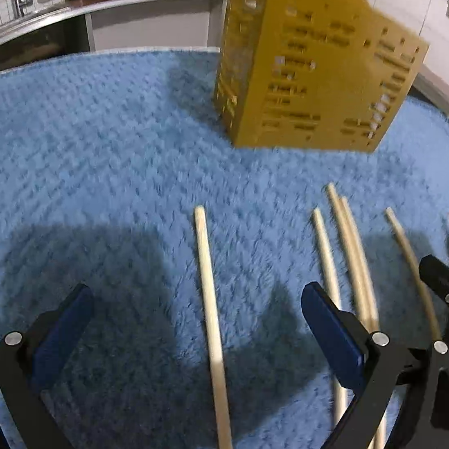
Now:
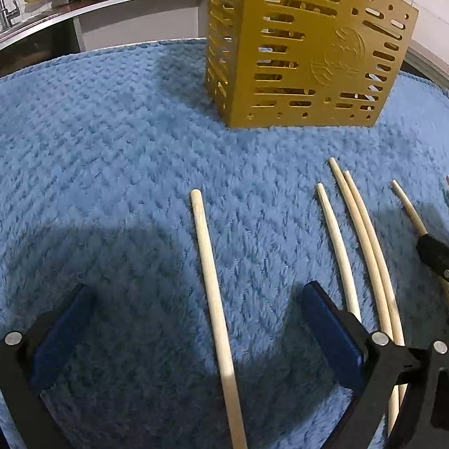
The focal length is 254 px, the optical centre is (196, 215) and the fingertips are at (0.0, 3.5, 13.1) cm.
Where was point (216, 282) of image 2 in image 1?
[214, 296]
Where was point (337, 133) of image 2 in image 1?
[337, 158]
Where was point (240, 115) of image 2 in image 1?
[246, 135]
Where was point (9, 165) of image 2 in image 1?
[16, 164]
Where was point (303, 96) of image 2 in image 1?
[308, 121]
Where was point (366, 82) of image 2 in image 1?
[370, 111]
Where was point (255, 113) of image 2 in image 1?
[261, 133]
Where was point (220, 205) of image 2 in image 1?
[221, 223]
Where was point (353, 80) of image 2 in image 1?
[358, 108]
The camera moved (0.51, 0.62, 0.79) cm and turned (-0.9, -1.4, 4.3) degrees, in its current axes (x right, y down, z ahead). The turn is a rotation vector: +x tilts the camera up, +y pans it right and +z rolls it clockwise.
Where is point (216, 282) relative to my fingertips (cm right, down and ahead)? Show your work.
Same point in image 1: (214, 296)
Lens distortion: small
Without the rotation = (214, 296) rotated by (0.9, 1.4, -4.3) degrees = (226, 290)
Disparity in x = 226 - 216 = 10 px
Pixels from centre = 226 - 196 = 30 px
Depth = (focal length × move right - pixels from centre × move ahead) / disparity = (254 × 0.51 - 30 × 0.79) / 10 = (129.54 - 23.7) / 10 = 105.84 / 10 = 10.6 cm
Right of the camera = (x - centre x) × depth / focal length = (216 - 196) × 10.6 / 254 = 0.8 cm
Down from the camera = (y - centre y) × depth / focal length = (282 - 215) × 10.6 / 254 = 2.8 cm
From the fingertips = (right, down, depth) - fingertips = (0.8, 2.8, 10.6) - (0.0, 3.5, 13.1) = (0.8, -0.7, -2.5) cm
If I closed now, would that point be between the fingertips? maybe
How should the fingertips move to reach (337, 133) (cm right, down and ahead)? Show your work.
Same point in image 1: (337, 158)
Lens distortion: too large to triangulate
Depth by eye ≈ 17.6 cm
Right of the camera ≈ 11.6 cm
Down from the camera ≈ -6.7 cm
From the fingertips = (right, down, depth) - fingertips = (11.6, -6.7, 17.6) - (0.0, 3.5, 13.1) = (11.6, -10.2, 4.5) cm
If I closed now, would that point be between the fingertips? no
